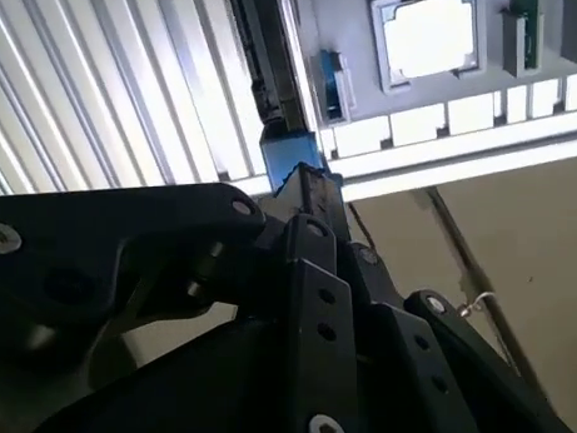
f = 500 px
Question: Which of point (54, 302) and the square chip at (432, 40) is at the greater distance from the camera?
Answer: square chip at (432, 40)

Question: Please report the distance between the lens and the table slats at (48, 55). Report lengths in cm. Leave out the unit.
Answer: 31.9

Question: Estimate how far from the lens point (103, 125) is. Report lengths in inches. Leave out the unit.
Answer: 13.6

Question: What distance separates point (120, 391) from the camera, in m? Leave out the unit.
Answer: 0.066

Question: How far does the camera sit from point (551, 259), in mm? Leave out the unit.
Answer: 1334

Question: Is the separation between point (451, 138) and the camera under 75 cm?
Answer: yes

